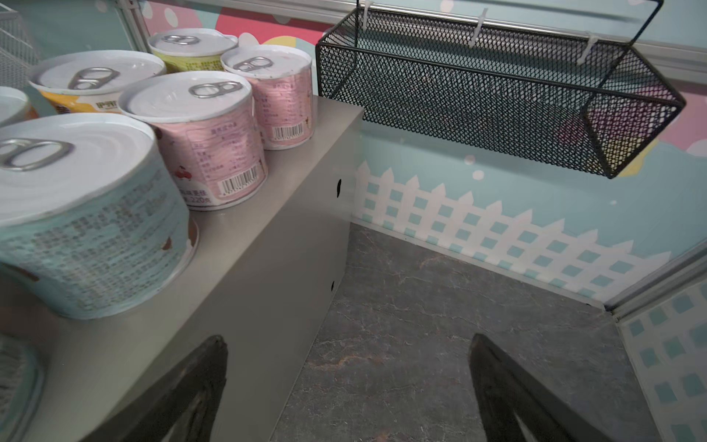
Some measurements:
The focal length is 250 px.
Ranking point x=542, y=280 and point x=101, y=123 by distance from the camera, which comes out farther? point x=542, y=280
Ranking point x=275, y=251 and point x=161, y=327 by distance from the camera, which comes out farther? point x=275, y=251
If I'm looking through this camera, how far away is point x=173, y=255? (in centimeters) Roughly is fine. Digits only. 13
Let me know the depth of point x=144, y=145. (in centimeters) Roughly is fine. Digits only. 11
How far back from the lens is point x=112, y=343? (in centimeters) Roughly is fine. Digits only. 11
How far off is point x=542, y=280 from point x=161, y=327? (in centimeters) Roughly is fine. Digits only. 75
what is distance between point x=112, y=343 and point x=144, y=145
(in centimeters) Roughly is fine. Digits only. 9
